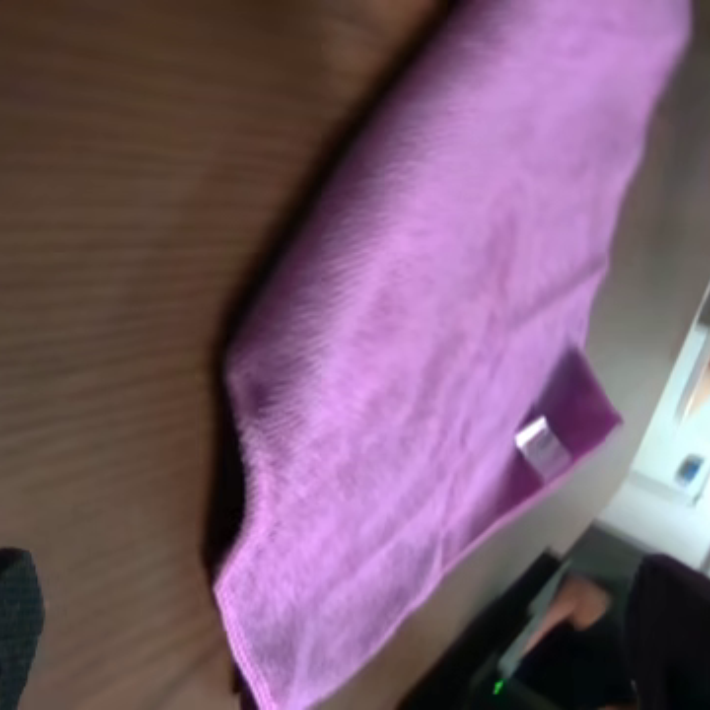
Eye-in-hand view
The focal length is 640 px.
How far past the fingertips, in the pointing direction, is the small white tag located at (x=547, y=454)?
237 mm
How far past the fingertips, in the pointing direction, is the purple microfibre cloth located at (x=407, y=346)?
132 mm
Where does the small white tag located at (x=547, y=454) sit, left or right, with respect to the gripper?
right
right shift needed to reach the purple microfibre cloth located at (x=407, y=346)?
yep
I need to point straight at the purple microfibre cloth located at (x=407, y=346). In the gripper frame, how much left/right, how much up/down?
29 mm right, 23 mm down
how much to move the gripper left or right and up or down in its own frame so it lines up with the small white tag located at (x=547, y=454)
128 mm right, 142 mm down
